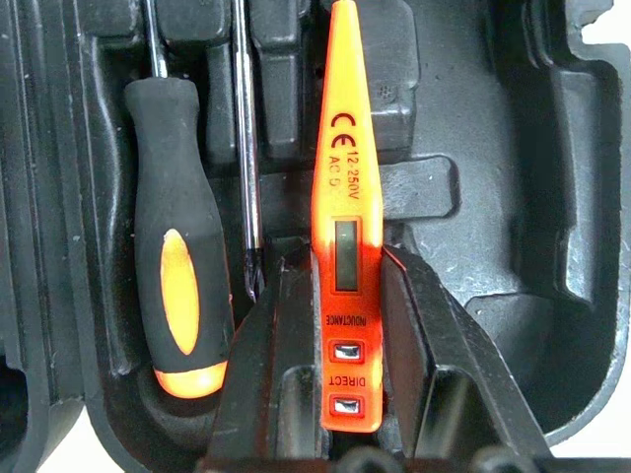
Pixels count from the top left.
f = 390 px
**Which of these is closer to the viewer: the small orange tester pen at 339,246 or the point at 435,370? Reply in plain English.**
From the camera's viewpoint, the closer of the small orange tester pen at 339,246 and the point at 435,370 is the point at 435,370.

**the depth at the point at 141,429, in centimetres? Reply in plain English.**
The camera is separated from the point at 141,429 by 9.7 centimeters.

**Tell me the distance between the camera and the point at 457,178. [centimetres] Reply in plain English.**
The range from the camera to the point at 457,178 is 11.4 centimeters.

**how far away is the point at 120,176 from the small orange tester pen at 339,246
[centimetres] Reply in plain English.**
The direct distance between the small orange tester pen at 339,246 and the point at 120,176 works out to 5.8 centimeters.

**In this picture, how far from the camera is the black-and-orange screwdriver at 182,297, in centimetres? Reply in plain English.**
In camera coordinates, the black-and-orange screwdriver at 182,297 has a depth of 9.3 centimeters.

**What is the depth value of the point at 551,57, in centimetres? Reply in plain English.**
The point at 551,57 has a depth from the camera of 10.2 centimeters.

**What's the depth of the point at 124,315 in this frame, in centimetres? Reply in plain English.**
The image puts the point at 124,315 at a depth of 9.7 centimeters.

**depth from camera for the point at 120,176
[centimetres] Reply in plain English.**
The range from the camera to the point at 120,176 is 9.8 centimeters.

